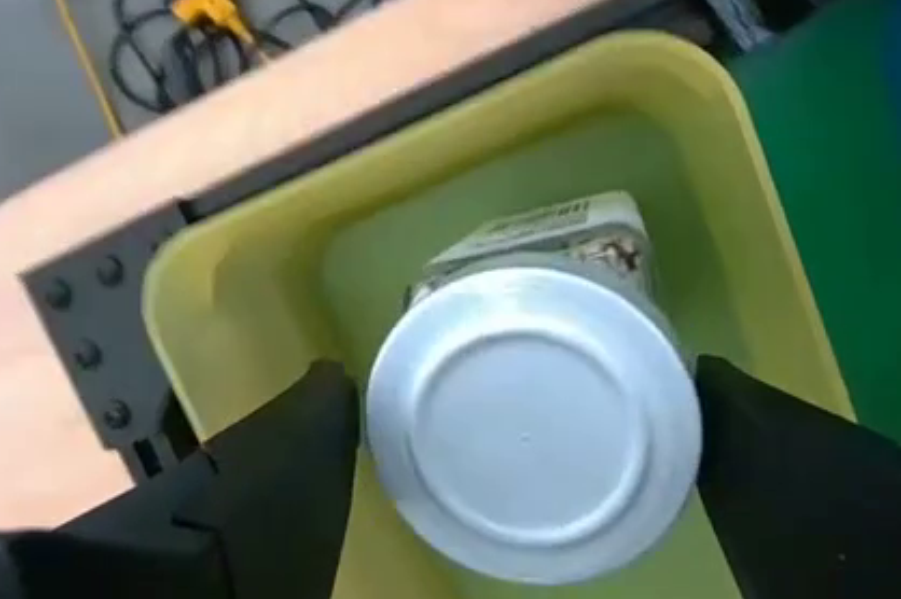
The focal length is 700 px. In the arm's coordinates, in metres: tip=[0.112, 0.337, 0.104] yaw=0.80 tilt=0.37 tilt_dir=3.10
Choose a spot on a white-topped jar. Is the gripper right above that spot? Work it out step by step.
White-topped jar: pixel (537, 425)
Going straight down, the gripper lands at: (518, 396)
Error right in the picture ≈ 0.006 m
Error up in the picture ≈ 0.002 m
Picture right, in the arm's axes = (cos(yaw), sin(yaw)) = (cos(0.80), sin(0.80)) = (0.697, 0.717)
Picture up, in the arm's axes = (-sin(yaw), cos(yaw)) = (-0.717, 0.697)
Move = error right × picture right + error up × picture up = 0.006 × (0.697, 0.717) + 0.002 × (-0.717, 0.697) = (0.003, 0.006) m
New position = tip + move = (0.112, 0.337) + (0.003, 0.006) = (0.115, 0.343) m
Length of the move = √(0.003² + 0.006²) = 0.007 m
Lined up (within 0.02 m)? 0.007 < 0.02, so yes
